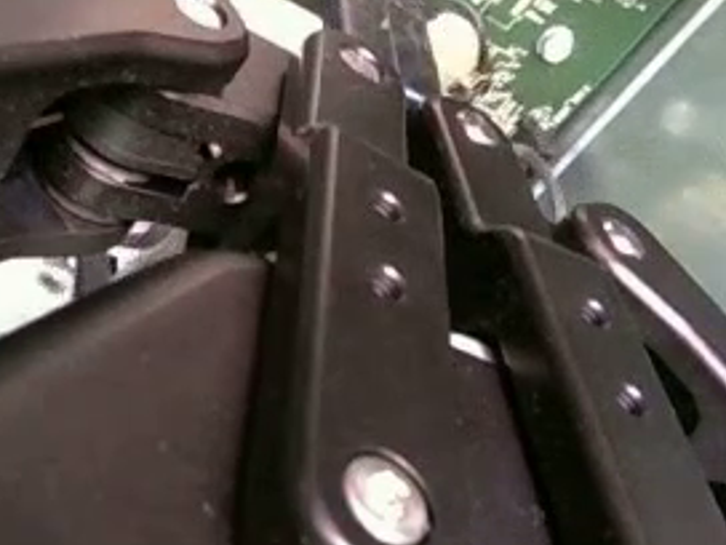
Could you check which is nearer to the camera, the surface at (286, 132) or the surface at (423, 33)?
the surface at (286, 132)
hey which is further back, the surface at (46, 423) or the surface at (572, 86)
the surface at (572, 86)
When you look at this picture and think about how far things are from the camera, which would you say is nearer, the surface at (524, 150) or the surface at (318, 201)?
the surface at (318, 201)
